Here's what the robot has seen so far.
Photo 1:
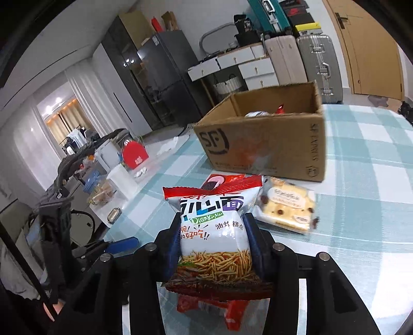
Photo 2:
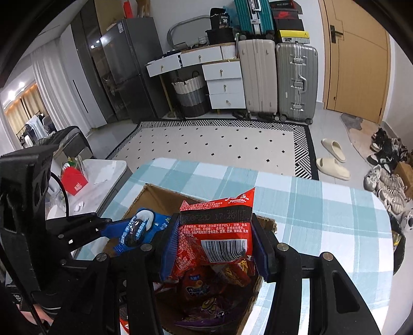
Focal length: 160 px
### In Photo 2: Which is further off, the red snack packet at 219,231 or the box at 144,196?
The box.

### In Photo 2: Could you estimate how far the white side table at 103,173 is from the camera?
Approx. 66.3 cm.

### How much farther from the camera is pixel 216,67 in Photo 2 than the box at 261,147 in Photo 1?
101.1 cm.

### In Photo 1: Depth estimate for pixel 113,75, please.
Approx. 221.4 cm.

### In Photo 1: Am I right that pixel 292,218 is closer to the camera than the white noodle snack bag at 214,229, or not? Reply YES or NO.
NO.

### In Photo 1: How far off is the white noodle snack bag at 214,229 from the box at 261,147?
Approx. 14.5 cm.

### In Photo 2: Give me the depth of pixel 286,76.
Approx. 103.3 cm.

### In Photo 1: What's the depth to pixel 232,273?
Approx. 7.7 cm.

